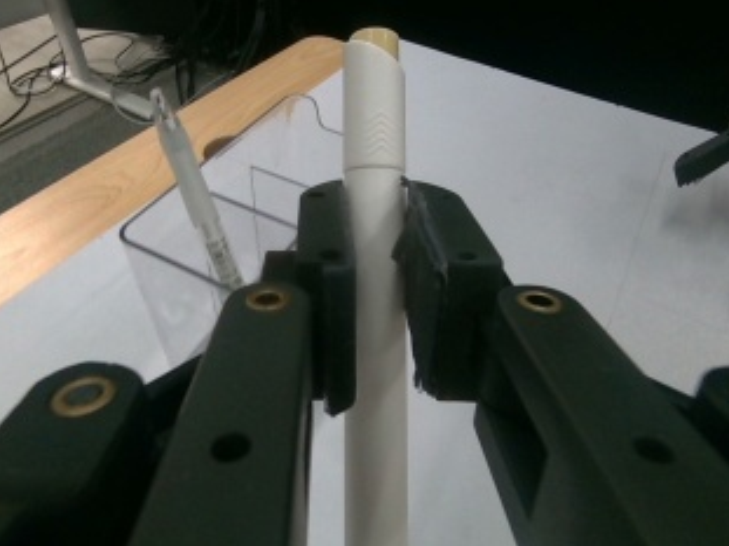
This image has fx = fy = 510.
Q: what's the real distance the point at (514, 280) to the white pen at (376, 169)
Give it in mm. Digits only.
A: 242
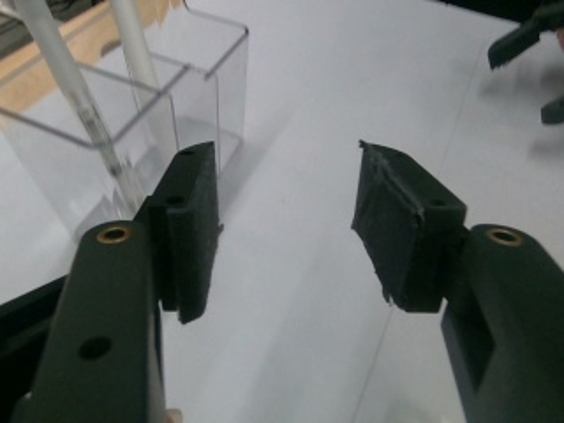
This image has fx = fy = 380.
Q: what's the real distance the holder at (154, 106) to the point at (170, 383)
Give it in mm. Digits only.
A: 130
